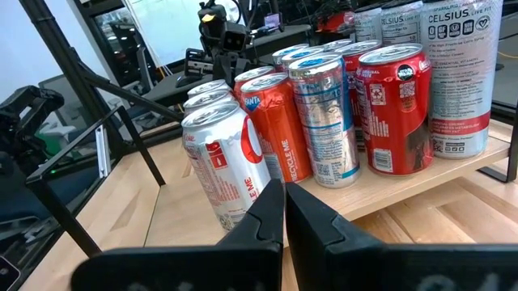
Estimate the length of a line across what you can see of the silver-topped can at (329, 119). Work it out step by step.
Physical span ≈ 4.9 cm
Edge pixels: (303, 126), (351, 115)
Apparent span = √((351 - 303)² + (126 - 115)²) = 49 px
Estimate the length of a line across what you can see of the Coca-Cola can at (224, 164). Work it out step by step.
Physical span ≈ 6.1 cm
Edge pixels: (198, 177), (260, 148)
Apparent span = √((260 - 198)² + (177 - 148)²) = 68 px
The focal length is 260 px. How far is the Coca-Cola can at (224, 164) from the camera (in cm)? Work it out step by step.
Distance from the camera = focal length × physical span / apparent span = 260 × 6.1 / 68 = 23.3 cm
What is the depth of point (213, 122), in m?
0.21
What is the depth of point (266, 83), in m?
0.27
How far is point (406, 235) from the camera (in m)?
0.26
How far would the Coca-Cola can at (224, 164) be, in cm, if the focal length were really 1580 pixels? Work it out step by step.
Distance from the camera = focal length × physical span / apparent span = 1580 × 6.1 / 68 = 141.7 cm
